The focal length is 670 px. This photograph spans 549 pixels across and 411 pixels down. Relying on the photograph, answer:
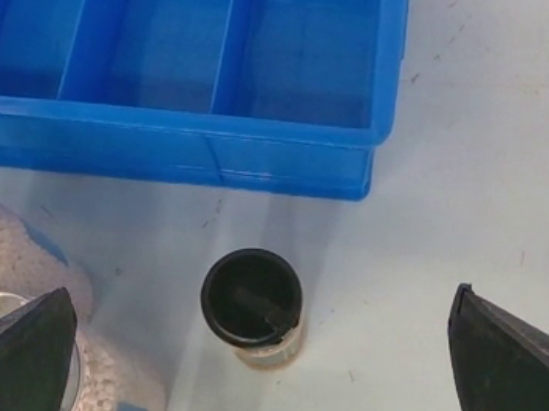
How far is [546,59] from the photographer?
16.28 inches

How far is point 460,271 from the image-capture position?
1.217 ft

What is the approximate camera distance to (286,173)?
0.368 m

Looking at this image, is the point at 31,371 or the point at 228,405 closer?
the point at 31,371

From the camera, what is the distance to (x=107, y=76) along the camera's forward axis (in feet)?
1.380

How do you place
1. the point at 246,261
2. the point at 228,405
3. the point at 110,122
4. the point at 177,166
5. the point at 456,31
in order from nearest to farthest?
the point at 246,261 < the point at 110,122 < the point at 228,405 < the point at 177,166 < the point at 456,31

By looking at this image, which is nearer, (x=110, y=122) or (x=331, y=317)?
(x=110, y=122)

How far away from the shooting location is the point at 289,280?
27.0 cm

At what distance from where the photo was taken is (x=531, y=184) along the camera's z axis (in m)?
0.386

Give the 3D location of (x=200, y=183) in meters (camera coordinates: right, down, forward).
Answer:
(-0.044, -0.013, 0.394)

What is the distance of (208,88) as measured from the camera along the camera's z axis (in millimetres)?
418

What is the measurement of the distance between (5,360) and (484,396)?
0.086 metres

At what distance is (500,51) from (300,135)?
0.176 meters

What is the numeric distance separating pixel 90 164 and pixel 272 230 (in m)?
0.113

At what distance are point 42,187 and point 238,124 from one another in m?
0.155

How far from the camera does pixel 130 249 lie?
38.8 centimetres

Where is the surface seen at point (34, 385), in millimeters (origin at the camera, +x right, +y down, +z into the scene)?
(-45, 34, 122)

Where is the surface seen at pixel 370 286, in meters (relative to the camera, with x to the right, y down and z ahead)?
(0.053, 0.046, 0.371)

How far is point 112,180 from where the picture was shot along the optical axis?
403mm

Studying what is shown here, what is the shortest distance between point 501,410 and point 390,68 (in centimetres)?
23.2

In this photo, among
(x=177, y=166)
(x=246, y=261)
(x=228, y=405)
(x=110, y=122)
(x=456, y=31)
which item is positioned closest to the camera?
(x=246, y=261)

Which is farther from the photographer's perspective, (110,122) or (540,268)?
(540,268)

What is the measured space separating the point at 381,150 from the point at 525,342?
29.6 centimetres
